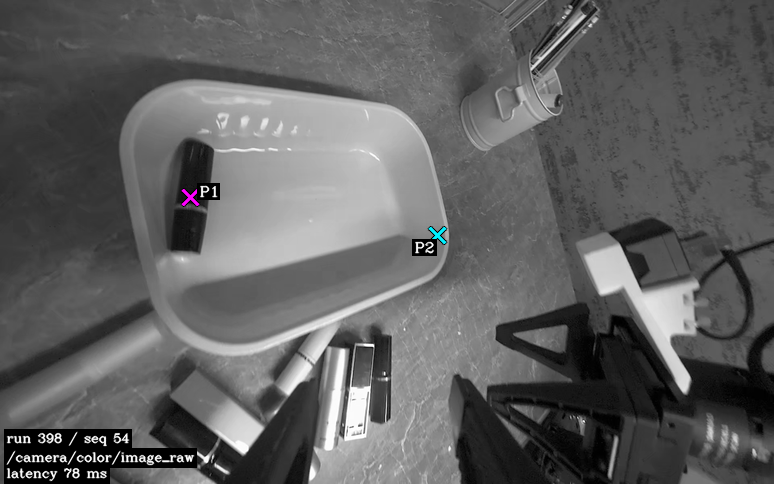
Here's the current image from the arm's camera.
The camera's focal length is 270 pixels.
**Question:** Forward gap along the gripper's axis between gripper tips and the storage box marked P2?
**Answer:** 0.199 m.

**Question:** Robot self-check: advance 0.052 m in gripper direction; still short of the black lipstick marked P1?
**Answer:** Yes.

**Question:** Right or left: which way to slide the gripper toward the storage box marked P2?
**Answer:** Right.

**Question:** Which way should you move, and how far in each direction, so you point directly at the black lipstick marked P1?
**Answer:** 0.140 m to the left / 0.025 m up.

